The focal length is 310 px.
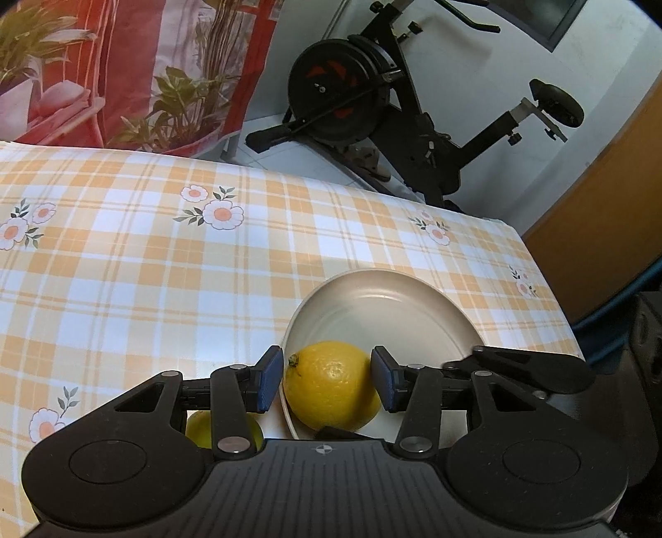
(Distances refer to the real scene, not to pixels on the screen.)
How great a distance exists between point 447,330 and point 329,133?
115.7 cm

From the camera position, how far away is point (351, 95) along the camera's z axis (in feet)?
3.40

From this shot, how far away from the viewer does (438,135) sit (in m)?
0.83

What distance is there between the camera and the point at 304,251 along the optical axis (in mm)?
280

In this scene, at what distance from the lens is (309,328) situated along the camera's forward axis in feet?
0.70

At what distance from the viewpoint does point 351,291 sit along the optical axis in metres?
0.25

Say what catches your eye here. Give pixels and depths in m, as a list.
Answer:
- counter (145,269): 0.208 m
- exercise bike (372,95): 0.998 m
- plate (385,298): 0.264 m

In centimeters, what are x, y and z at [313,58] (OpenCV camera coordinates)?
(-4.1, -90.8, 102.9)

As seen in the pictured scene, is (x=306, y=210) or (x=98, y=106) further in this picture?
(x=98, y=106)

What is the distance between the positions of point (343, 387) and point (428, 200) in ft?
3.79

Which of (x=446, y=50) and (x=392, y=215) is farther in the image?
(x=446, y=50)

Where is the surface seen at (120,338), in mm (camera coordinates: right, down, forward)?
(-136, 39, 172)

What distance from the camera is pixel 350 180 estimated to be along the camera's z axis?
1.30 meters

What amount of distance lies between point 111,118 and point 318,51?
3.057ft

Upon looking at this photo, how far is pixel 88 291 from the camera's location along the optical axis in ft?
0.58

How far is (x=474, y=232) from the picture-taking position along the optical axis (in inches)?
17.15

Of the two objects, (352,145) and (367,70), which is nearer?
(367,70)

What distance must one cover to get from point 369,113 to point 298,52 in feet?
1.60
